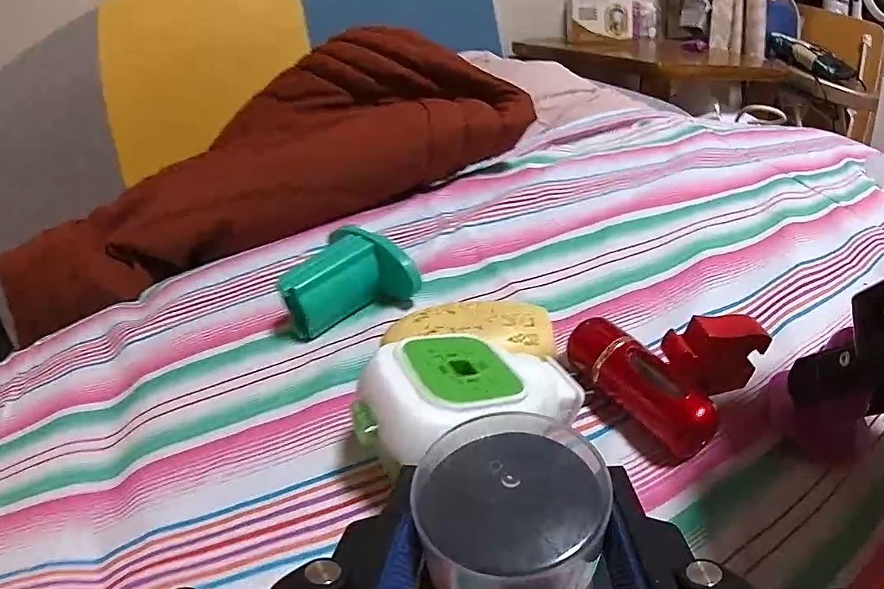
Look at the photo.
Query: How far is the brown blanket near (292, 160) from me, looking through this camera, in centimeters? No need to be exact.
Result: The camera is 32cm from the brown blanket near (292, 160).
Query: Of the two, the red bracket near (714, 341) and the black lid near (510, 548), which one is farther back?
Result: The red bracket is further away.
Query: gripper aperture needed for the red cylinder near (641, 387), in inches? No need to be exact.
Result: Maybe 1in.
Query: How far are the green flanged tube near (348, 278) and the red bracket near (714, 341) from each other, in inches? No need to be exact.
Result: It's about 7in.
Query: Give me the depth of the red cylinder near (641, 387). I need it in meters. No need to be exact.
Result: Around 0.18m.
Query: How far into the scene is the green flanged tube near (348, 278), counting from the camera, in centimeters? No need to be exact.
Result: Close to 24cm.
